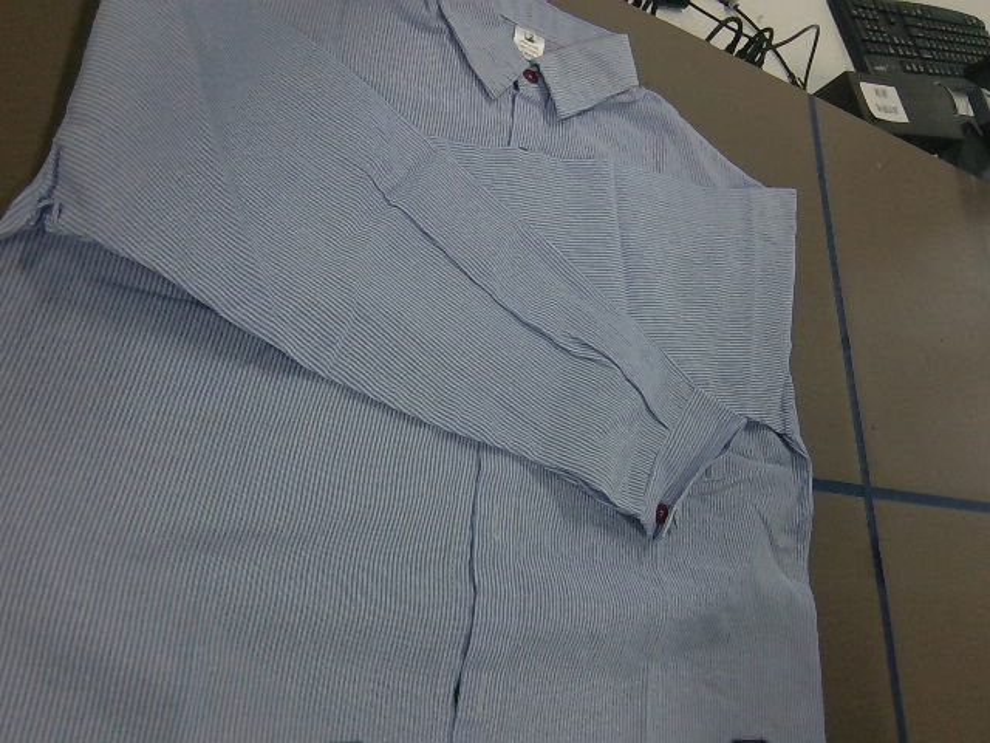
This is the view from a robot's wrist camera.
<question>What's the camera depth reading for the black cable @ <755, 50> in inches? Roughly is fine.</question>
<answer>30</answer>
